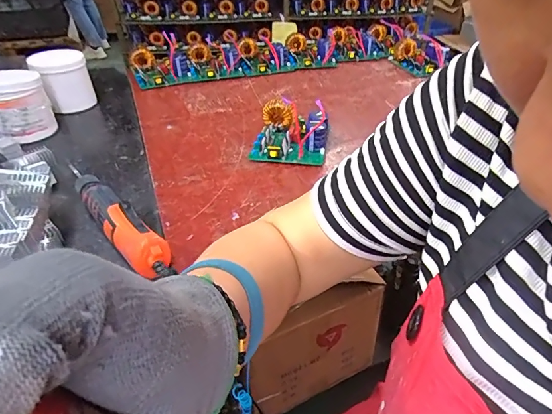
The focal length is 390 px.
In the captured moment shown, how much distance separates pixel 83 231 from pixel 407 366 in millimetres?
450

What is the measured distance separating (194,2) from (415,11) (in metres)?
0.88

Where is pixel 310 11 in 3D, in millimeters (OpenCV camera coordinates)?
(136, -764, 1537)

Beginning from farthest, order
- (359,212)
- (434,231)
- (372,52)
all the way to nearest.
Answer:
(372,52), (359,212), (434,231)

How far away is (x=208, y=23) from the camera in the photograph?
61.63 inches

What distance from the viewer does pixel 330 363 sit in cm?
94.1

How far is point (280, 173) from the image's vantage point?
0.62 meters

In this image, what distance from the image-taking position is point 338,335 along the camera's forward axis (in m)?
0.90

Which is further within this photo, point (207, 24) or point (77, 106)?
point (207, 24)

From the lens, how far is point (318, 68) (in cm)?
101.7

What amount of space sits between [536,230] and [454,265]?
0.05m

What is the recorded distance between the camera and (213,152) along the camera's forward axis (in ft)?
2.23

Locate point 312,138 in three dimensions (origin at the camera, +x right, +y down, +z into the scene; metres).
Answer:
(0.062, -0.112, 0.648)

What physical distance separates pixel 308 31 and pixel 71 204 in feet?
4.14

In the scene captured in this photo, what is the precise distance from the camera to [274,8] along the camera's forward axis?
1.52 m

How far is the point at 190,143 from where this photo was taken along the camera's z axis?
715 mm

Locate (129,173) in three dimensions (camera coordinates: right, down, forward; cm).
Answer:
(-23.1, -5.3, 64.9)

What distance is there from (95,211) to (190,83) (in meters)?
0.53

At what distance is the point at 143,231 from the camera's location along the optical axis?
45.8 cm

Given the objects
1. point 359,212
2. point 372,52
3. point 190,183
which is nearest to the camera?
point 359,212

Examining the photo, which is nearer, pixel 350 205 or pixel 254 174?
pixel 350 205

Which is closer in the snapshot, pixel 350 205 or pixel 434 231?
pixel 434 231

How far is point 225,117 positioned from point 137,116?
173 millimetres
